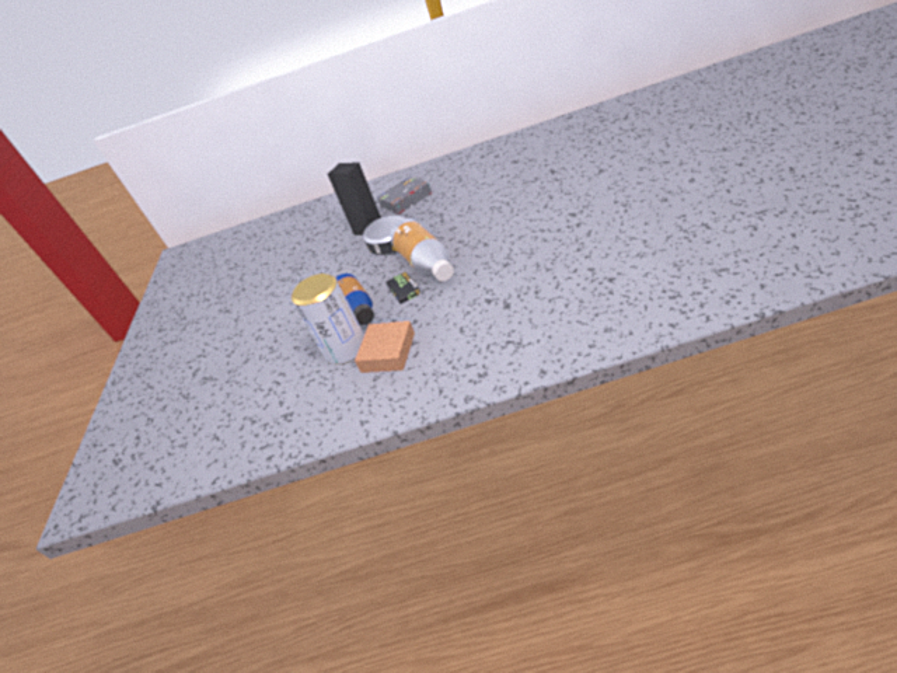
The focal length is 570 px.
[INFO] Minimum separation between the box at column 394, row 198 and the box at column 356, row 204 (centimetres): 3.5
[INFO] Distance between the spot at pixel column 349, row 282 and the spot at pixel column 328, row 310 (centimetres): 14.5
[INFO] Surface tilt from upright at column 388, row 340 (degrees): 90
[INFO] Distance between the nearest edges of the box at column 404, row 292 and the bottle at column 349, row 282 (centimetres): 3.8
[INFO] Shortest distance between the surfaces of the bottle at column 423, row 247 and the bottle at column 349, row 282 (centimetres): 8.6
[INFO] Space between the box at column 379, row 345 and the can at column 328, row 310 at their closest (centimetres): 0.6
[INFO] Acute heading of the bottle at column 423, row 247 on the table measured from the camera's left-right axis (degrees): 63
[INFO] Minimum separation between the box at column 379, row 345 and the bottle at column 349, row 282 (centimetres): 2.5
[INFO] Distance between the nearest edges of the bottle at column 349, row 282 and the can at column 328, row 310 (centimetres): 0.7
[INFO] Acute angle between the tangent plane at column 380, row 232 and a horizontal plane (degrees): 1
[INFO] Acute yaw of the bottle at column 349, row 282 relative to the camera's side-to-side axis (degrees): 63
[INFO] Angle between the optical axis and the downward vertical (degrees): 50
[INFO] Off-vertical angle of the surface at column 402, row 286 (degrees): 90
